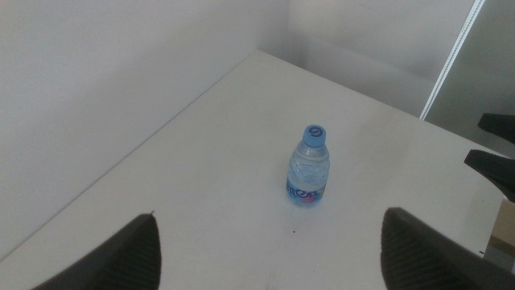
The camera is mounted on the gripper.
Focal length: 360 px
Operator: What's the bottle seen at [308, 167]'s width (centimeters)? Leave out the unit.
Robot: 6.1
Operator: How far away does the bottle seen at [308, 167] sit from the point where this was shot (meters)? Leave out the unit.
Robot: 0.540
